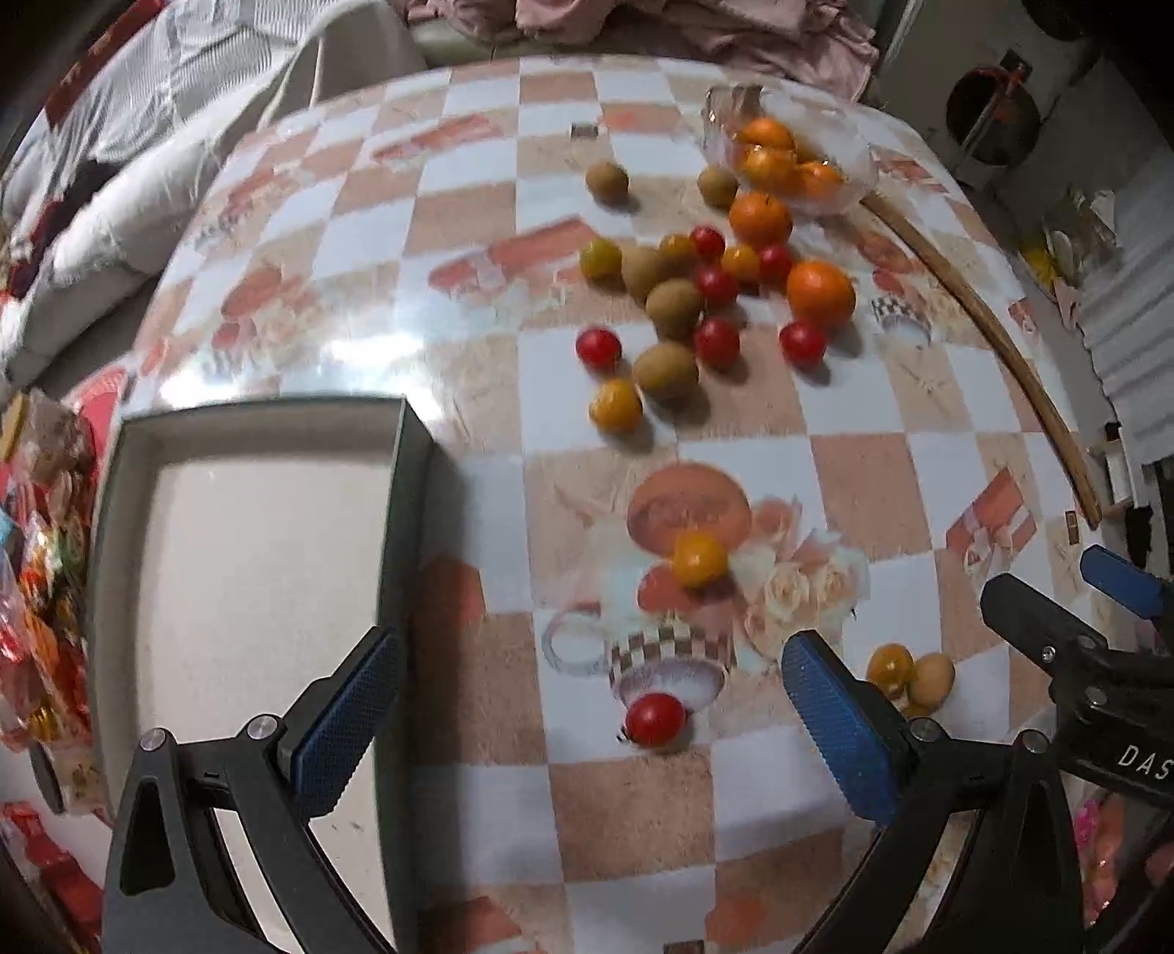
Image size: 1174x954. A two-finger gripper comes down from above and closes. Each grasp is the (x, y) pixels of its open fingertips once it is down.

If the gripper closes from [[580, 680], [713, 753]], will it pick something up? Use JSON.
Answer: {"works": true}

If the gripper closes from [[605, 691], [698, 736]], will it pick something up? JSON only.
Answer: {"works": true}

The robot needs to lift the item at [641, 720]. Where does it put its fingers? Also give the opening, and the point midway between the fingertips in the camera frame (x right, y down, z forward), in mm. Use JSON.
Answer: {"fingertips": [[602, 748], [699, 682]], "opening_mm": 46, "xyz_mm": [23, 83, 160]}

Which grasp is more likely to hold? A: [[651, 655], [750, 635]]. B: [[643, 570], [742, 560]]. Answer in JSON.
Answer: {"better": "B", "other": "misses"}

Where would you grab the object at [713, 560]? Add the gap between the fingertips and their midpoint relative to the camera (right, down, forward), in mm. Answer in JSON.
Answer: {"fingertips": [[671, 511], [714, 608]], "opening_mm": 43, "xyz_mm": [40, 23, 175]}

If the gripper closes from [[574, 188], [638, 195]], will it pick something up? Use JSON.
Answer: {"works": true}

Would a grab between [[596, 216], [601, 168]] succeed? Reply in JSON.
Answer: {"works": true}

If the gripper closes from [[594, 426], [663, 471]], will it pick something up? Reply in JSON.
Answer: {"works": false, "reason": "finger_hits_object"}

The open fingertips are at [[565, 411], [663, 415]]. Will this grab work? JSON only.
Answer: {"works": true}

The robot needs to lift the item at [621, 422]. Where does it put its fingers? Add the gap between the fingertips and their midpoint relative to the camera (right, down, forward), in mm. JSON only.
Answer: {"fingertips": [[564, 407], [665, 426]], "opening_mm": 43, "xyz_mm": [10, -36, 188]}

